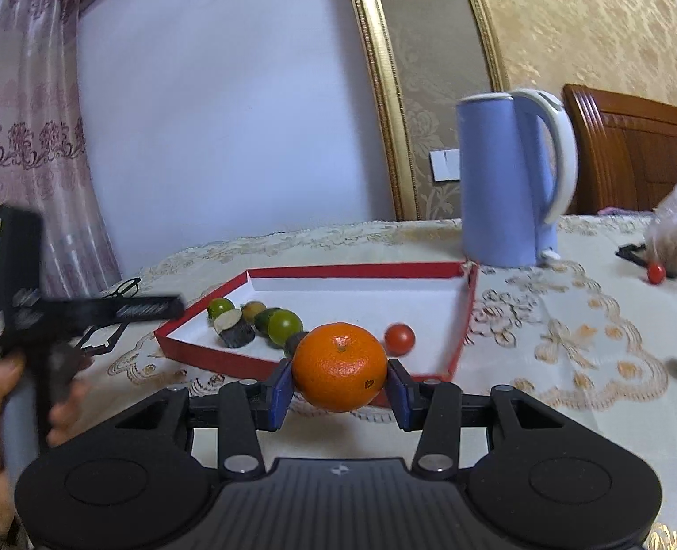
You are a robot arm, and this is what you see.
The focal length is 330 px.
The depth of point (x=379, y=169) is 1022 millimeters.
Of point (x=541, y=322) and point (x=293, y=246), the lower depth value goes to point (x=541, y=322).
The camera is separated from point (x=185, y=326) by 376 millimeters.
